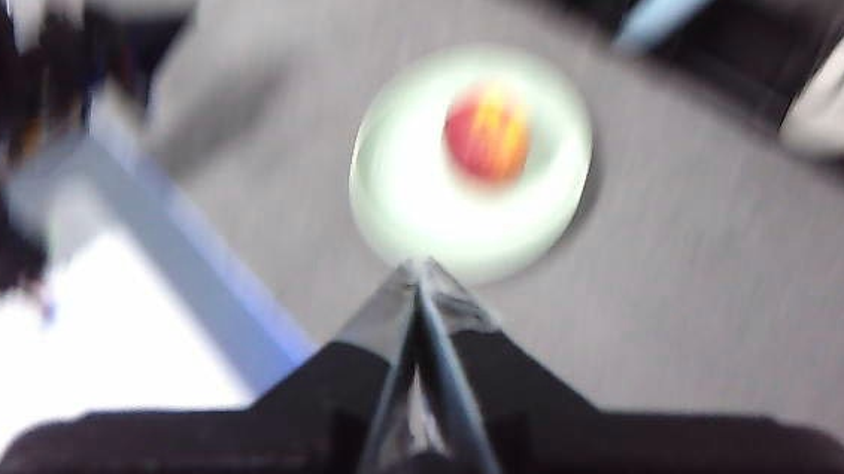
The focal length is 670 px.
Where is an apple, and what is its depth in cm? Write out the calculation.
Location: (489, 131)
Edge pixels: (486, 87), (486, 184)
Span in pixels = 184 - 87 = 97 px
Physical span ~ 7.8 cm
Distance = focal length * physical span / span in pixels = 670 * 7.8 / 97 = 53.9 cm
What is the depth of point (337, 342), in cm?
9.7
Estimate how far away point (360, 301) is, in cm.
53.4
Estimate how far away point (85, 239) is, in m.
0.60
